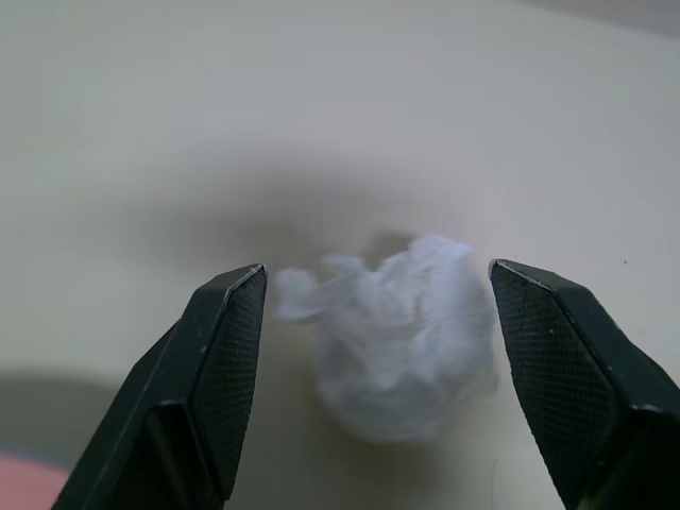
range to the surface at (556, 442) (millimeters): 70
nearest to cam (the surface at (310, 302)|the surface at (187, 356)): surface at (187, 356)
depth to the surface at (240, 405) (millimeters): 76
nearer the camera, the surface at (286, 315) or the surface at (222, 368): surface at (222, 368)
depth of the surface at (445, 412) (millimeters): 93
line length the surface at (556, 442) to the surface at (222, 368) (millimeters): 57
